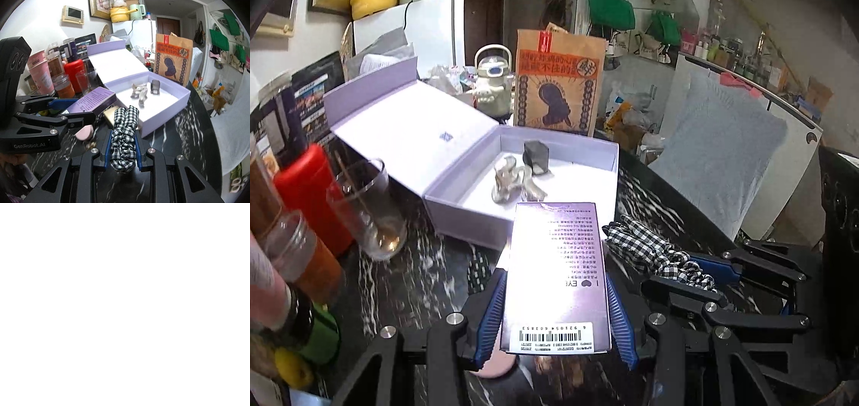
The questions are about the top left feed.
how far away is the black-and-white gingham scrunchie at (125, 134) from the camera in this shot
Around 10.3 cm.

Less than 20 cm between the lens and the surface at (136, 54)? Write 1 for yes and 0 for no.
0

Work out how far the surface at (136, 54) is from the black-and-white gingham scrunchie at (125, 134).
Around 56.3 cm.

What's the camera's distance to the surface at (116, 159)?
Around 8.9 cm.

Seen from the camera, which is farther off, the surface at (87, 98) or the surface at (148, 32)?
The surface at (148, 32).

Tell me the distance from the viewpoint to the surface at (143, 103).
Around 30.4 cm.

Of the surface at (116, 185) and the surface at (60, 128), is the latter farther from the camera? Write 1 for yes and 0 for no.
0

